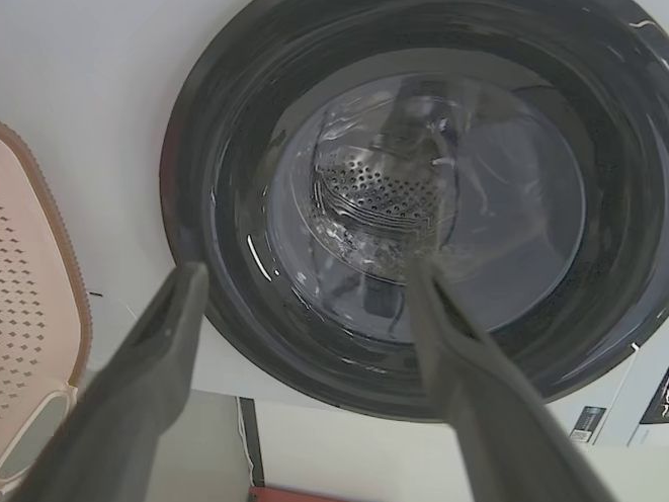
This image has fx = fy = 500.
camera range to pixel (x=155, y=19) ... 15.6 inches
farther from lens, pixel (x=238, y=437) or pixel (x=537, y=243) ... pixel (x=238, y=437)
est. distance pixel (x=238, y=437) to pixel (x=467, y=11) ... 55.2 inches
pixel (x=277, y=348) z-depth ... 22.1 inches
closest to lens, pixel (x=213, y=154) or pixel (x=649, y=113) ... pixel (x=649, y=113)
